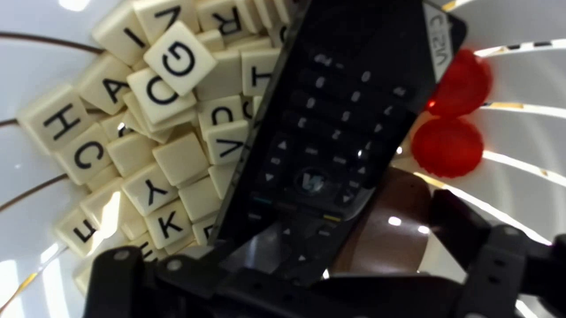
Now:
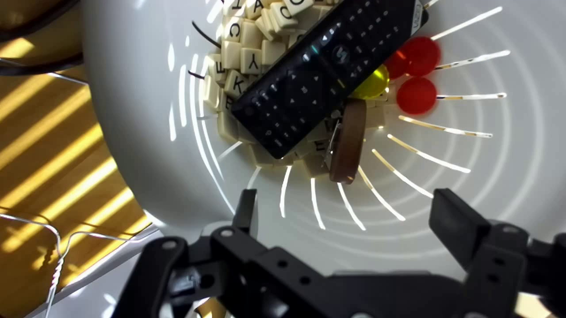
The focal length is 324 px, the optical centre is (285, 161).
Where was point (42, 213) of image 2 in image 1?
out of view
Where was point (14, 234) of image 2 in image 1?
out of view
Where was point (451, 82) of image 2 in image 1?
[514, 136]
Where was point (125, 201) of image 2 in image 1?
out of view
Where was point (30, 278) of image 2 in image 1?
out of view
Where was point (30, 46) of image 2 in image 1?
out of view
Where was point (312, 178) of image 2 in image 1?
hidden
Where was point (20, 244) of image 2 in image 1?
out of view
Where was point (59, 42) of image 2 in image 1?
out of view
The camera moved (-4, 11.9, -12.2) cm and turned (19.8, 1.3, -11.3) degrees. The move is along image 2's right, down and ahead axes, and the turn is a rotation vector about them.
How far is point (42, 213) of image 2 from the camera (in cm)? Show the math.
In image 1: out of view, so can't triangulate
Depth: about 27.5 cm
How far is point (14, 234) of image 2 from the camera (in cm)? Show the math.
In image 1: out of view, so can't triangulate
Depth: about 27.5 cm
